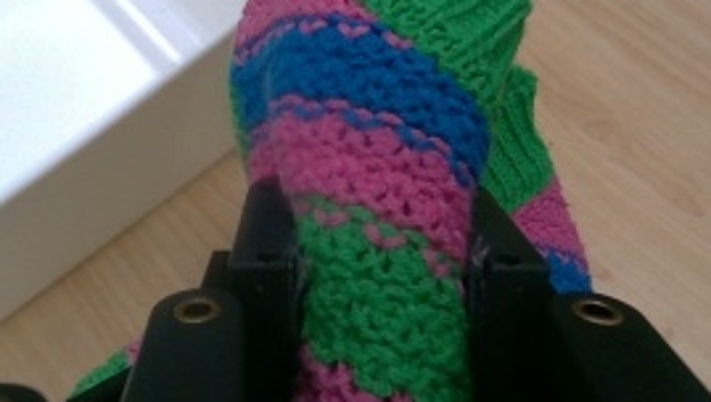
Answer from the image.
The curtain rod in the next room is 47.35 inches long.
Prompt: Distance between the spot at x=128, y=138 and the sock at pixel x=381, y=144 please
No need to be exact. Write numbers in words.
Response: thirteen centimetres

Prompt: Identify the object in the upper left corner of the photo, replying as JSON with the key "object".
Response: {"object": "white box"}

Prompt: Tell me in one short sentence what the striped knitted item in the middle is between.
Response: It is between the two black gripper fingers.

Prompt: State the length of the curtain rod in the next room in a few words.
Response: 47.35 inches

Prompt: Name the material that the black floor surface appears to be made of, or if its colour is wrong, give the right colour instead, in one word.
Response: Tan

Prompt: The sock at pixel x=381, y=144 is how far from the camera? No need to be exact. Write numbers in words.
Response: eight centimetres

